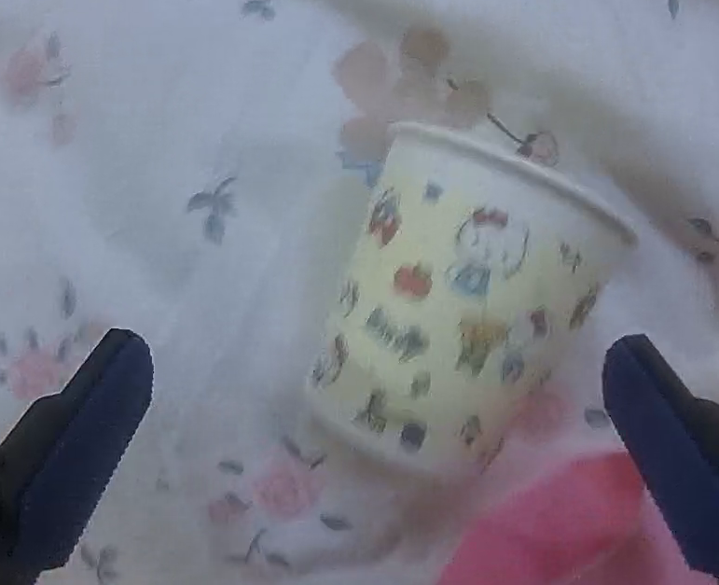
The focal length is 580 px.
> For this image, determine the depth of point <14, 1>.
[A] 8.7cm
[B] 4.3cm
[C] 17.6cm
C
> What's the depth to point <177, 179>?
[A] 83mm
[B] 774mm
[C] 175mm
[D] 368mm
C
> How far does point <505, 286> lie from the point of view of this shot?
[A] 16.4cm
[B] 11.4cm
B
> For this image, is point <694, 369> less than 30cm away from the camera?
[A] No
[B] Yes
B
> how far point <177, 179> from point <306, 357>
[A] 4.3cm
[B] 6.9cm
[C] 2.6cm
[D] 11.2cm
B
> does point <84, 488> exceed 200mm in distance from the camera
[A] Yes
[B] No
B
